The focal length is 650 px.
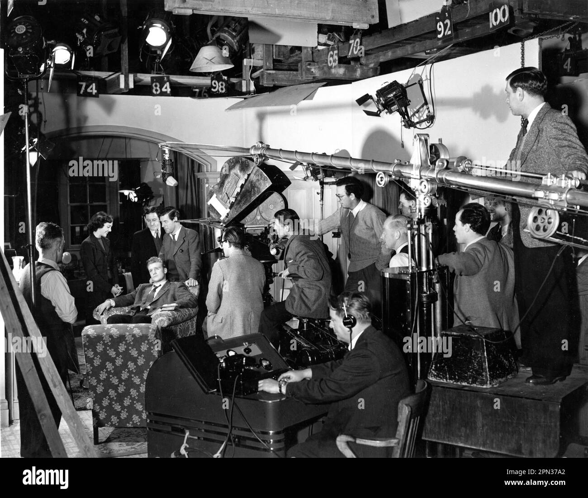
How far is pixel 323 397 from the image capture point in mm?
3143

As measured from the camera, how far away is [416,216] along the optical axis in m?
3.29

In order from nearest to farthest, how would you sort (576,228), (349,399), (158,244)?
(349,399), (576,228), (158,244)

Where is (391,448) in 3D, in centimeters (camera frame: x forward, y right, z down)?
(295, 44, 90)

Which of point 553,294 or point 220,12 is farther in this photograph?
point 220,12

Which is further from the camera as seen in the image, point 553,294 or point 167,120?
point 167,120

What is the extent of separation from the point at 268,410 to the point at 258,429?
123 mm

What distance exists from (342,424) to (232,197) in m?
3.59

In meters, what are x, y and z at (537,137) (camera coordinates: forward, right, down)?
(3.54, 1.32, -0.61)

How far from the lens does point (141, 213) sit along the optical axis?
32.7ft

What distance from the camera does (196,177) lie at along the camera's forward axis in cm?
898

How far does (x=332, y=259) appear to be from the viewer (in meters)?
7.40

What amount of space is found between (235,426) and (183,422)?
37 cm

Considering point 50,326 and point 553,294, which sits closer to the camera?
point 553,294

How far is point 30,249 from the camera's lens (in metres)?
4.48

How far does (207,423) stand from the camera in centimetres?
344

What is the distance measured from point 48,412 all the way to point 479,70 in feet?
14.3

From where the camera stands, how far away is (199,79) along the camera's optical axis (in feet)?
26.9

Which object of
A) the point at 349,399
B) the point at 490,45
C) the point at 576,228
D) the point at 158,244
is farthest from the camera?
the point at 158,244

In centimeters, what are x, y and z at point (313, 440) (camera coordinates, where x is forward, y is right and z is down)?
(321, 9, 94)

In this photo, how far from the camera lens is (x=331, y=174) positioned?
7023 millimetres
